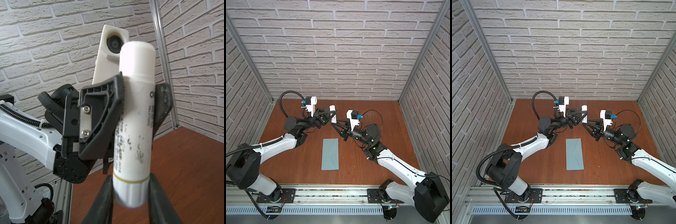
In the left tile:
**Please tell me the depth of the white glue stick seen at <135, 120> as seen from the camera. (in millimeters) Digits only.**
72

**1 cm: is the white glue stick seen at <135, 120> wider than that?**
yes

